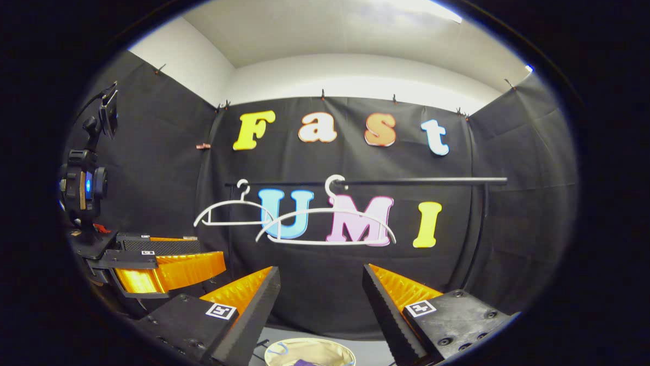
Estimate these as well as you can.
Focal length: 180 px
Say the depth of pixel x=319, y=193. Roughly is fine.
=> roughly 90cm
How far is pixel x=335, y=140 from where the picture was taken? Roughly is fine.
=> roughly 96cm
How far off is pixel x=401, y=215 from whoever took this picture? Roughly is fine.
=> roughly 84cm
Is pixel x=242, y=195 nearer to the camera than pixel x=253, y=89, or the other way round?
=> pixel x=242, y=195
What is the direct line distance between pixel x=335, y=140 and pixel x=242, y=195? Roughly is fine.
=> roughly 64cm
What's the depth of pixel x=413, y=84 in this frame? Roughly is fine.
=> roughly 126cm
